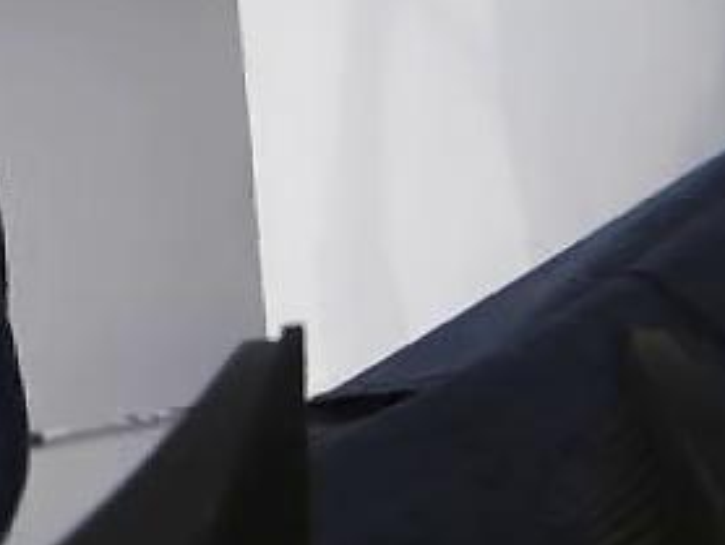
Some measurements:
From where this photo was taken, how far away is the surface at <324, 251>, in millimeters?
701 millimeters

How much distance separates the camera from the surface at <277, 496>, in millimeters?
106 millimeters

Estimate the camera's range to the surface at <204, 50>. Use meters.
1.072 meters

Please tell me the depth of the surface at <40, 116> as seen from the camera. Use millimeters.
1041 millimeters

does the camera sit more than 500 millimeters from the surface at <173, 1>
yes

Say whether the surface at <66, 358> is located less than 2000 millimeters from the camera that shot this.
yes

